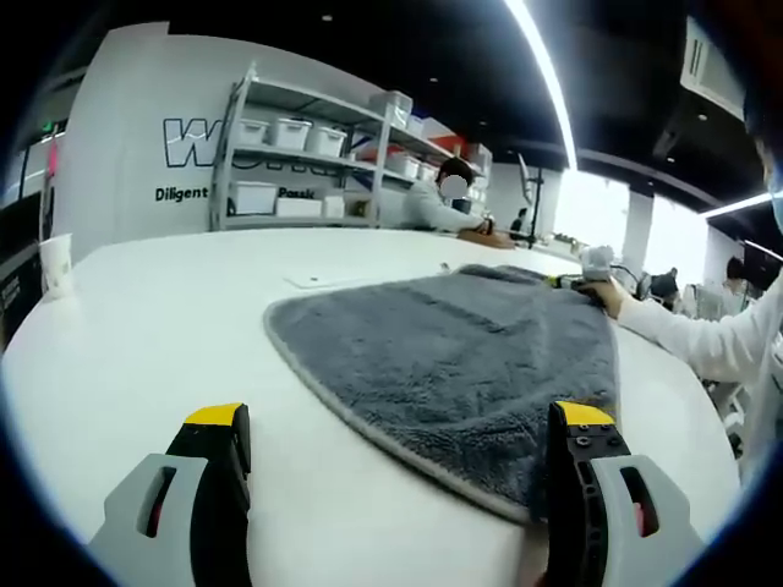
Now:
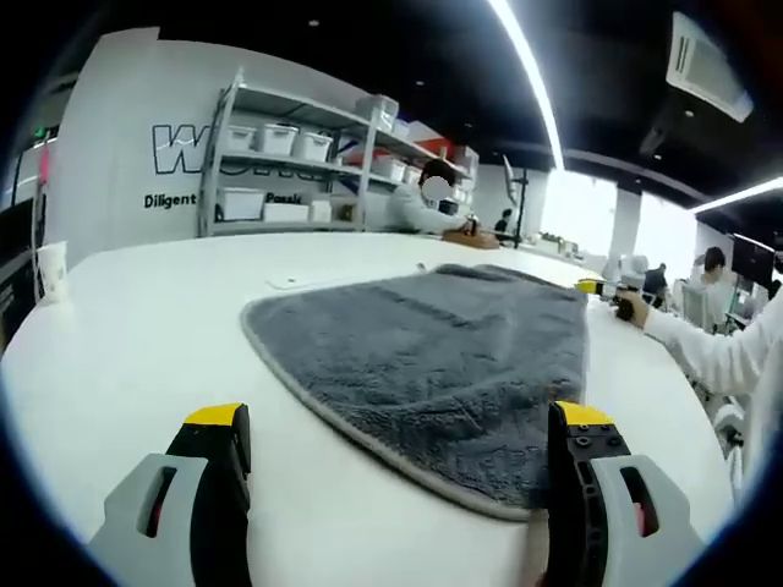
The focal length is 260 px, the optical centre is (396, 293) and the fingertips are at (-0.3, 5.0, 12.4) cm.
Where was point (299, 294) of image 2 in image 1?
[324, 294]
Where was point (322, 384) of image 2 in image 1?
[366, 401]
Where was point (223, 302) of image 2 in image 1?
[241, 301]
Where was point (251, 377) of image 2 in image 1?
[277, 385]
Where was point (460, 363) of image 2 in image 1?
[506, 374]
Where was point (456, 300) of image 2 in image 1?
[485, 303]
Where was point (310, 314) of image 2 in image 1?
[338, 317]
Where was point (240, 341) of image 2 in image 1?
[264, 346]
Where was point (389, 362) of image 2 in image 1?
[434, 372]
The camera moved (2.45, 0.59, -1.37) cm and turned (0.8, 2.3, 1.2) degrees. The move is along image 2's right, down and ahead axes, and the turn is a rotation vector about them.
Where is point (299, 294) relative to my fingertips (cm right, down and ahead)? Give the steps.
Same point in image 1: (324, 294)
Lens distortion: too large to triangulate
Estimated depth ≈ 31.5 cm
Right of the camera ≈ -12.5 cm
Down from the camera ≈ 0.1 cm
From the fingertips = (right, down, depth) − fingertips = (-12.5, 0.1, 31.5) − (-0.3, 5.0, 12.4) = (-12.2, -4.9, 19.1) cm
Would the fingertips close on that exact spot? no
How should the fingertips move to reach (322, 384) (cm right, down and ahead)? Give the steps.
Same point in image 1: (366, 401)
Lens distortion: too large to triangulate
Estimated depth ≈ 15.8 cm
Right of the camera ≈ -4.9 cm
Down from the camera ≈ 6.0 cm
From the fingertips = (right, down, depth) − fingertips = (-4.9, 6.0, 15.8) − (-0.3, 5.0, 12.4) = (-4.6, 1.0, 3.4) cm
Would the fingertips close on that exact spot? no
